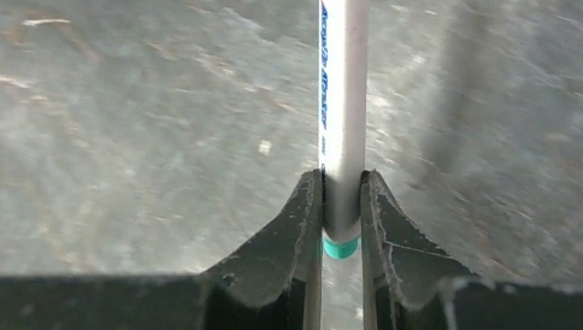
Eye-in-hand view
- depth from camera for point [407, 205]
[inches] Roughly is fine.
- 7 in
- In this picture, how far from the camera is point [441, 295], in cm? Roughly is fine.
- 4 cm
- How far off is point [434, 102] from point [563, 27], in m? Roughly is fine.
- 0.05 m
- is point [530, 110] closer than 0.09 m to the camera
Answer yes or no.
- No
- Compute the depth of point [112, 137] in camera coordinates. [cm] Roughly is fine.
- 26 cm
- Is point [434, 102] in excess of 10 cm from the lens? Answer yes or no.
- Yes
